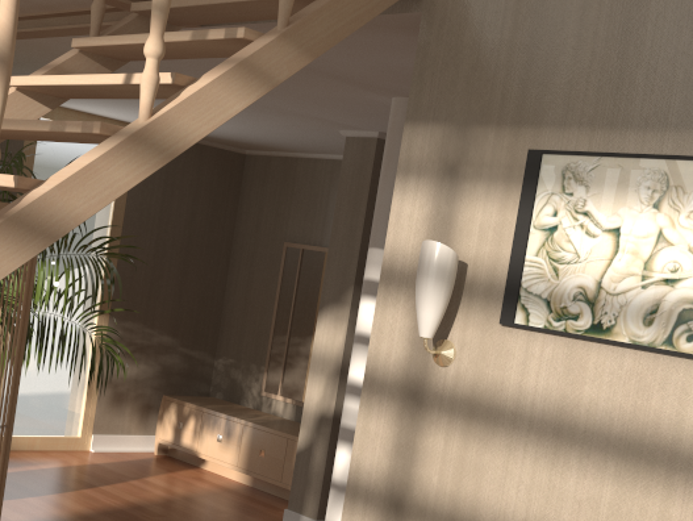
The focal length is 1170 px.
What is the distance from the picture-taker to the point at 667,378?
295 centimetres

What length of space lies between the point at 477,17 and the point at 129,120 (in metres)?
5.06

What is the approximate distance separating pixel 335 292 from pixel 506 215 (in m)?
3.59

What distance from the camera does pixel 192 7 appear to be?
3.75m

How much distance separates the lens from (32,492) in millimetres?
6757

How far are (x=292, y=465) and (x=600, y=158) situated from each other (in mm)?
4907

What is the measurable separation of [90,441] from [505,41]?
582 centimetres

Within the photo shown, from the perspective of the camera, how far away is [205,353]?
9084 millimetres

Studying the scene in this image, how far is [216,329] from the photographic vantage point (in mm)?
9137

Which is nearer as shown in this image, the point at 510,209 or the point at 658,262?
the point at 658,262

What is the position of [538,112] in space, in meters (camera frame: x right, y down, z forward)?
(0.52, -0.40, 3.30)

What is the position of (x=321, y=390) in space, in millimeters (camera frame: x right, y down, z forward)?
(-148, 764, 6858)

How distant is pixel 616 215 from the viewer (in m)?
3.08

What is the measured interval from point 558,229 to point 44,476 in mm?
4965

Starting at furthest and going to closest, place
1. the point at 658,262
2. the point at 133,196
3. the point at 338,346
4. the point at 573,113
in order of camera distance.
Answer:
the point at 133,196 → the point at 338,346 → the point at 573,113 → the point at 658,262

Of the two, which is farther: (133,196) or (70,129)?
(133,196)

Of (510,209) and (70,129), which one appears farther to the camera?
(510,209)

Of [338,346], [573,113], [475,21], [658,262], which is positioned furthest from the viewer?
[338,346]

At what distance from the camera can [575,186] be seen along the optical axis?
125 inches

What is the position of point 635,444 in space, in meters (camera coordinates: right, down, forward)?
(0.72, 0.46, 2.98)

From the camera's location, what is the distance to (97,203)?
112 inches

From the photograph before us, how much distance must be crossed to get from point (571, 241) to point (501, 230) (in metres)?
0.24

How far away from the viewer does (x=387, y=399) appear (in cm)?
355
